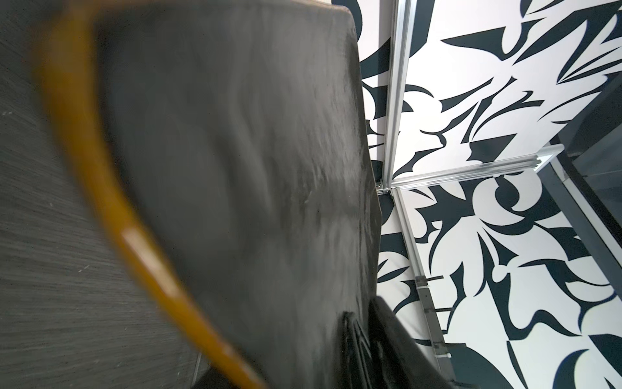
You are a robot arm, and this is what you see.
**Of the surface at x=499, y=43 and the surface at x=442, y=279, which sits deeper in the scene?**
the surface at x=442, y=279

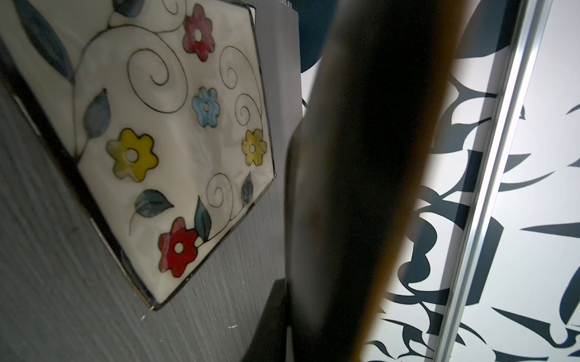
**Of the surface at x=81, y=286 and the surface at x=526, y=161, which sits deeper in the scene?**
the surface at x=526, y=161

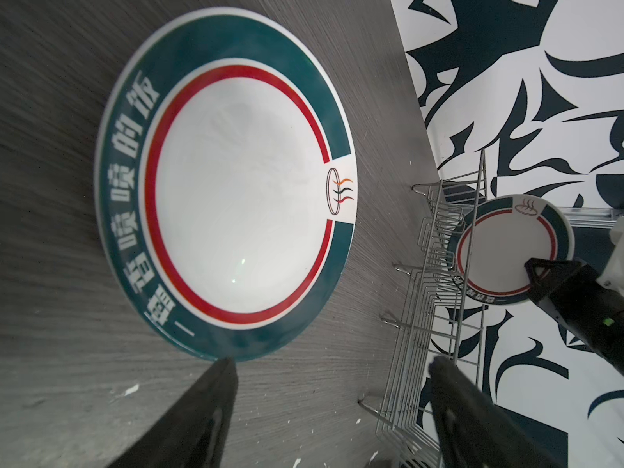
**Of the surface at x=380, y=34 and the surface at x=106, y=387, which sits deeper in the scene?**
the surface at x=380, y=34

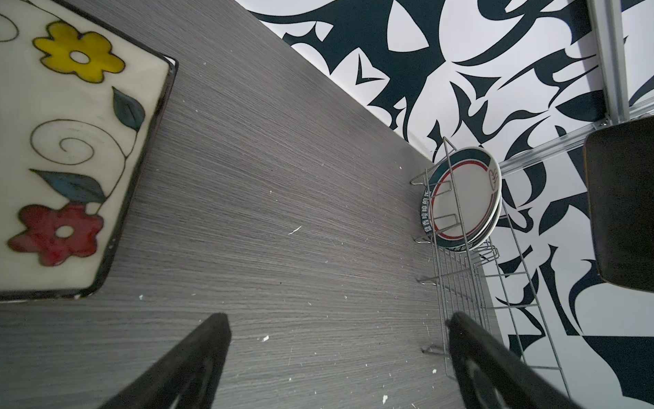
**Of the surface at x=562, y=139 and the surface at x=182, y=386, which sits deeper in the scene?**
the surface at x=562, y=139

